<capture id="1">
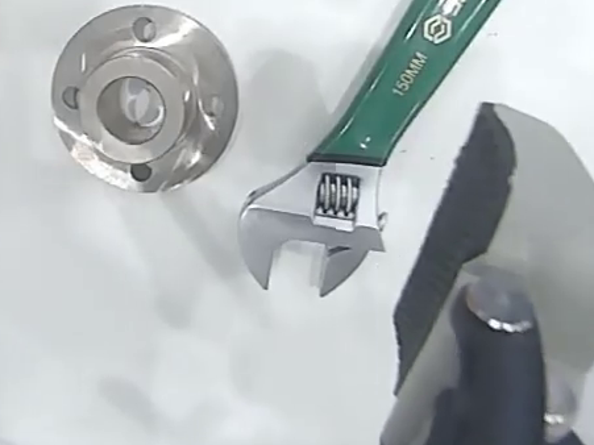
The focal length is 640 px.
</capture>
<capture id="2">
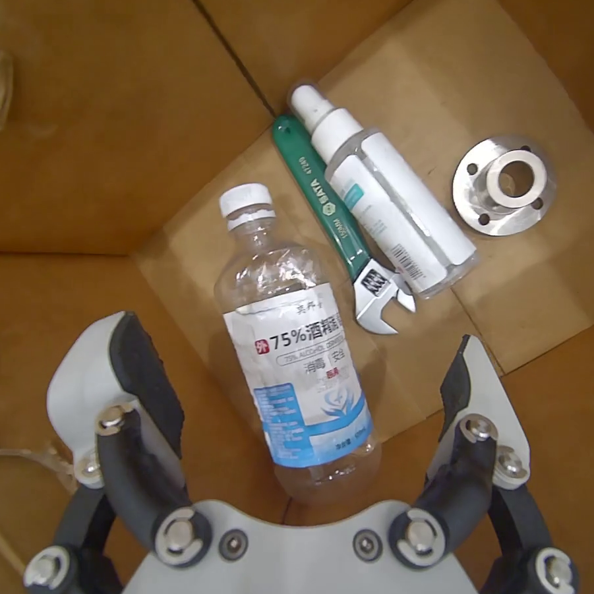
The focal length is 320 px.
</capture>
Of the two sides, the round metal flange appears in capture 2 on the right.
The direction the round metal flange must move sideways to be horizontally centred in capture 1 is right.
